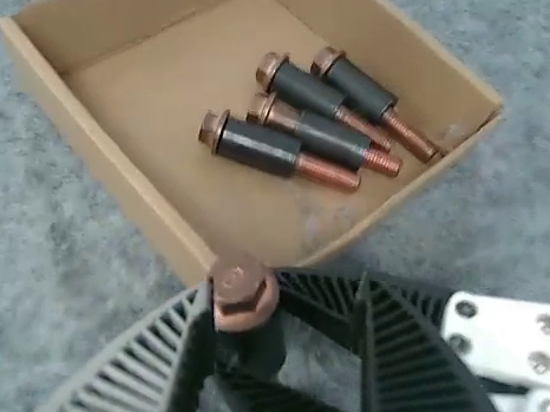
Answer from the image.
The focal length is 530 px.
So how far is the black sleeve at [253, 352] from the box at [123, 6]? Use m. about 0.196 m
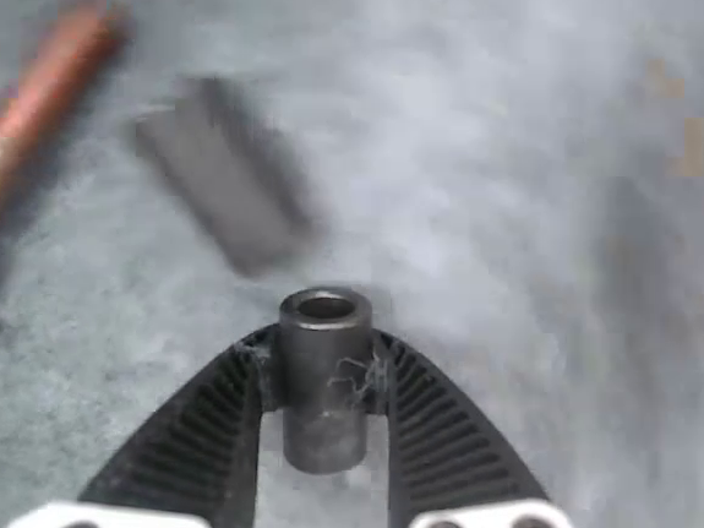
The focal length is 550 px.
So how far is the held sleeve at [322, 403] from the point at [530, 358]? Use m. about 0.052 m
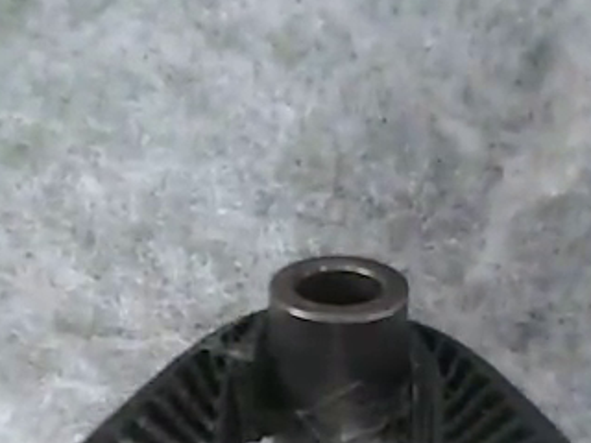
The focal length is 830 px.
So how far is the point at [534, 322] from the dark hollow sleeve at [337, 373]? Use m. about 0.042 m
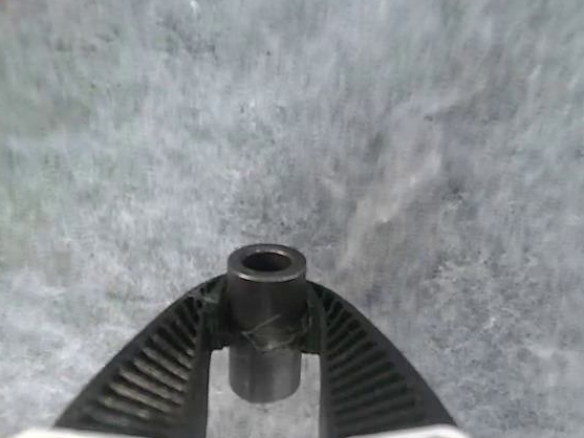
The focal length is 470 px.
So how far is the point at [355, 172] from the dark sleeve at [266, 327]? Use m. about 0.051 m
